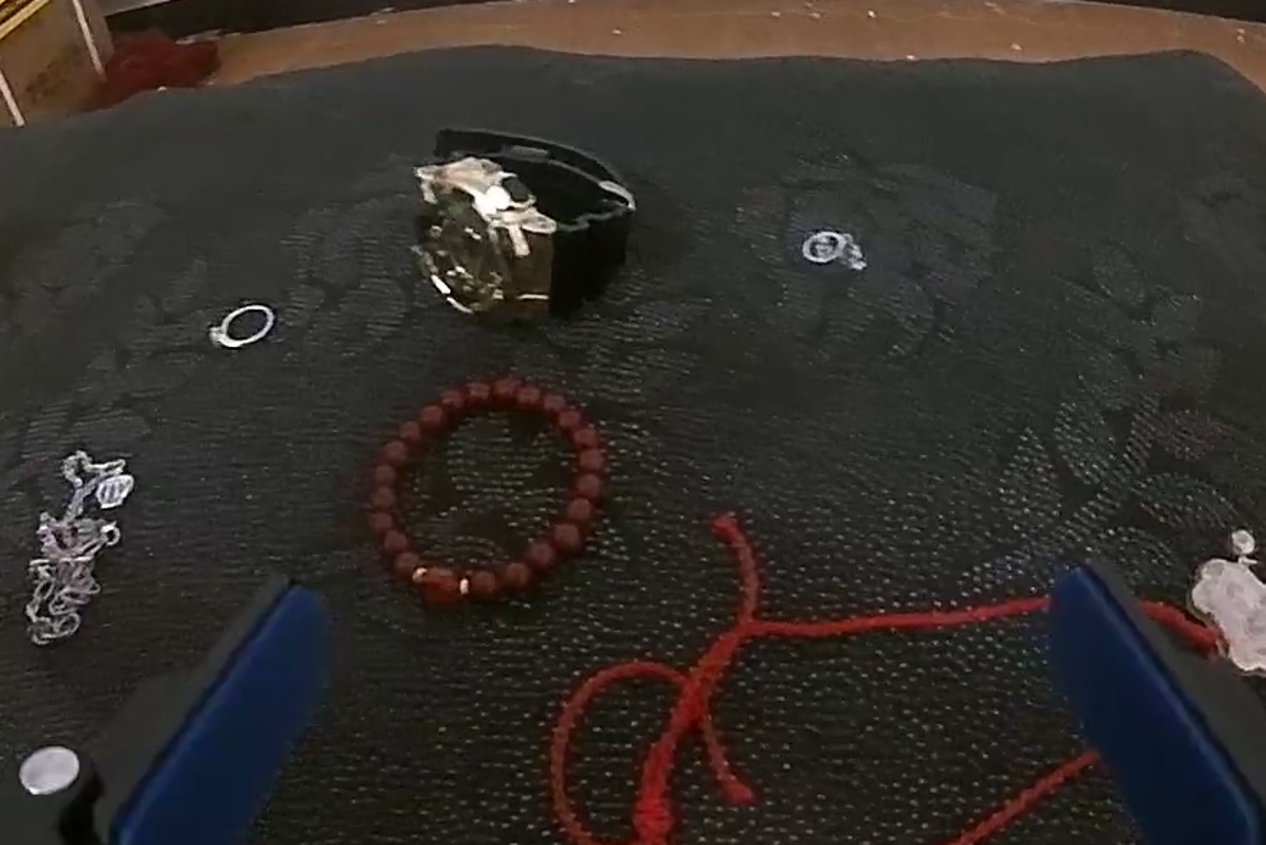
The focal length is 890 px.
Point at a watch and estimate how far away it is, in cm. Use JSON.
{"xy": [525, 225], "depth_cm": 23.7}
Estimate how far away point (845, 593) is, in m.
0.195
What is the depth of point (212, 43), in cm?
140.6
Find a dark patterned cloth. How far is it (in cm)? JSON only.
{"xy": [1132, 321], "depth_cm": 25.1}
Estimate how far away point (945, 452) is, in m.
0.222
